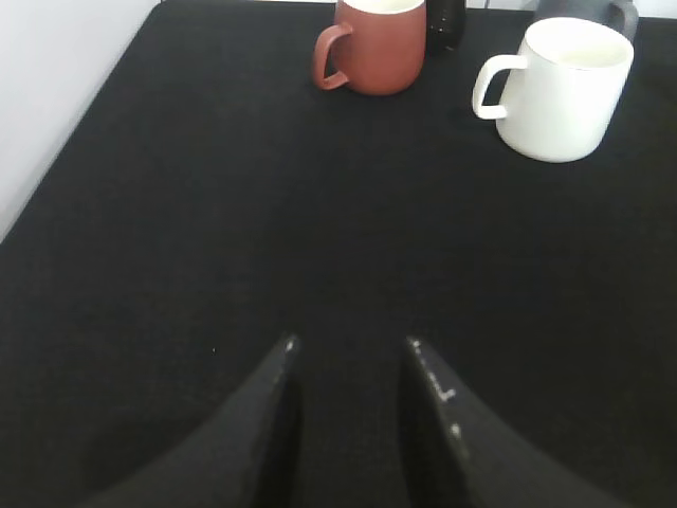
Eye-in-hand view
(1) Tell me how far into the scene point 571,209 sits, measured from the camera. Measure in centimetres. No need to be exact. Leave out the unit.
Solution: 40
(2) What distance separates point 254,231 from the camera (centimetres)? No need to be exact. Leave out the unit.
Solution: 38
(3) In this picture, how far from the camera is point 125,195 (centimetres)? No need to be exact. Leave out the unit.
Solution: 40
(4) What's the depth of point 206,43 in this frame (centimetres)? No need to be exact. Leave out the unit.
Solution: 57
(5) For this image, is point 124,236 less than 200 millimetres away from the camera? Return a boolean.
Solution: False
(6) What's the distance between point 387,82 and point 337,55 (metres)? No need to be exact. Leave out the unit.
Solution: 0.05
